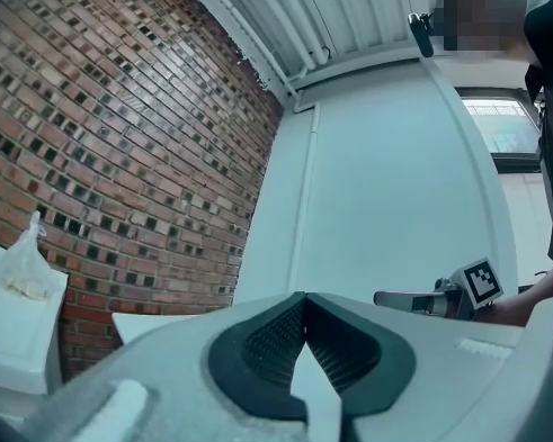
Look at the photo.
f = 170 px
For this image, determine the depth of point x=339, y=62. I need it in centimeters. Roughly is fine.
106 centimeters, roughly.

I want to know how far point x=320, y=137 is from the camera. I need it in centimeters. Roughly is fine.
Approximately 106 centimeters.

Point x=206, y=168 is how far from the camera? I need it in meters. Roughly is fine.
0.87 meters.

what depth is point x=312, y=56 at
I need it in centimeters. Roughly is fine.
Close to 102 centimeters.

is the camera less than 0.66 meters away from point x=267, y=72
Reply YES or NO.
NO

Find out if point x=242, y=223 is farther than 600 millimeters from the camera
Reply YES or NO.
YES

